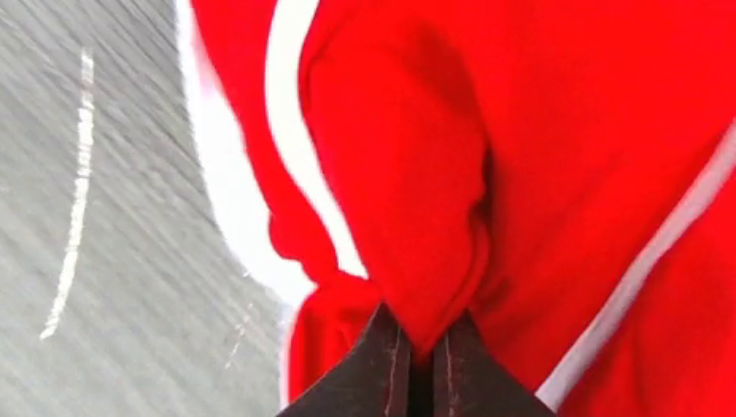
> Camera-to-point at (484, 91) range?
About 6.4 inches.
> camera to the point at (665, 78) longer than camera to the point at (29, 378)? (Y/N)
N
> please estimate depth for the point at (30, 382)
Roughly 8.0 inches from the viewpoint.
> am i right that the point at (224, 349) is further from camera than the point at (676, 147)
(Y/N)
Y
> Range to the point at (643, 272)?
Approximately 6.6 inches.
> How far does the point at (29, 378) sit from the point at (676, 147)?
They're about 7.4 inches apart.
